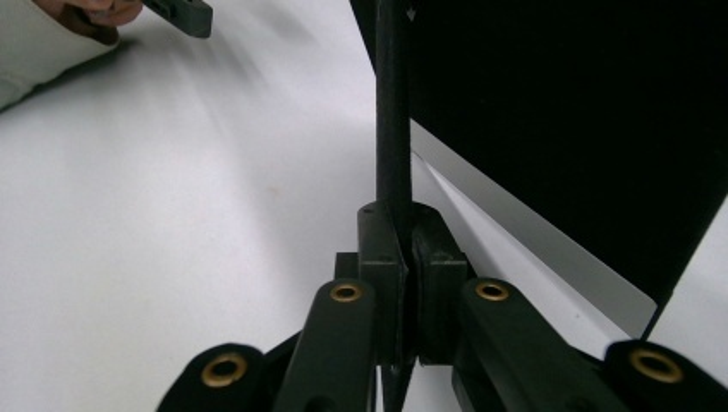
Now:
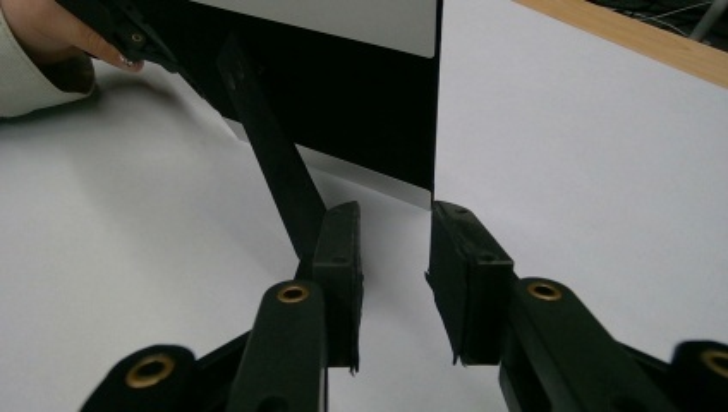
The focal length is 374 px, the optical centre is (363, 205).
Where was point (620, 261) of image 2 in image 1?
out of view
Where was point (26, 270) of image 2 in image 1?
[46, 353]
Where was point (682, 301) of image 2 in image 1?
out of view
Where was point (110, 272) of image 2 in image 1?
[138, 379]
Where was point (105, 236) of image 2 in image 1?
[140, 319]
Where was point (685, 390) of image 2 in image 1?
on the gripper
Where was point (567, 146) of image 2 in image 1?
out of view
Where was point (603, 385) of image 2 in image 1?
on the gripper
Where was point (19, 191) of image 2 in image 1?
[60, 232]
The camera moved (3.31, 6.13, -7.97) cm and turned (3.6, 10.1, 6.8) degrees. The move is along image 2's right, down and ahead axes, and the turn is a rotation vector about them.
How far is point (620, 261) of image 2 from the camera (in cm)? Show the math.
Match in image 1: out of view, so can't triangulate
Depth by eye ≈ 21.2 cm
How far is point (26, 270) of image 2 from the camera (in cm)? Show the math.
Match in image 1: (46, 353)
Lens distortion: small
With the camera's turn undone = (46, 353) rotated by (-3.6, -10.1, -6.8) degrees = (-76, 463)
Disparity in y = 463 − 270 = 193 px
Pixels from centre = 463 − 205 = 258 px
Depth = (focal length × move down − pixels from centre × move ahead) / disparity = (374 × 6.13 − 258 × (-7.97)) / 193 = (2292.62 − (-2056.26)) / 193 = 4348.88 / 193 = 22.5 cm
